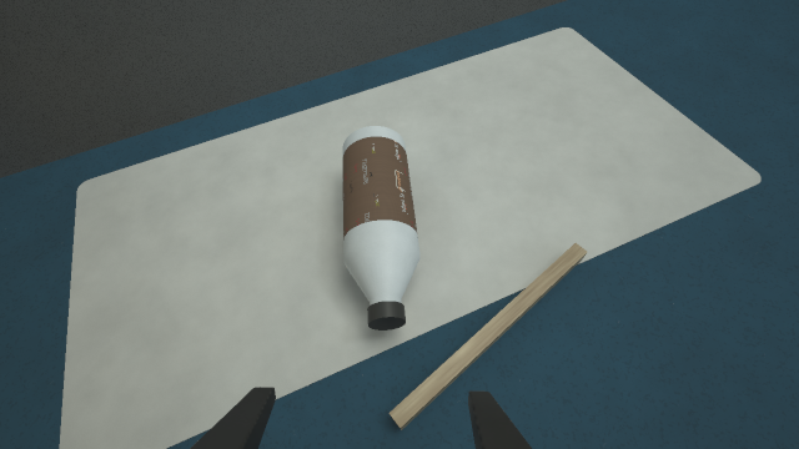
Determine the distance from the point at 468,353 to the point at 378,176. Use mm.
167
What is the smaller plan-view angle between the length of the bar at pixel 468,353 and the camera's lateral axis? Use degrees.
40
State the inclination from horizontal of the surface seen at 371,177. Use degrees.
4
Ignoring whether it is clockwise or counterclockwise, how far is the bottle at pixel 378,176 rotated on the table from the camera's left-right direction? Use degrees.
85
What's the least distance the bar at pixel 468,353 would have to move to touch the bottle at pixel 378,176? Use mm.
42
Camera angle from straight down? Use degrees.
34
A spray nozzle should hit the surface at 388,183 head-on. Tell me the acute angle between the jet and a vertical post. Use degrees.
23
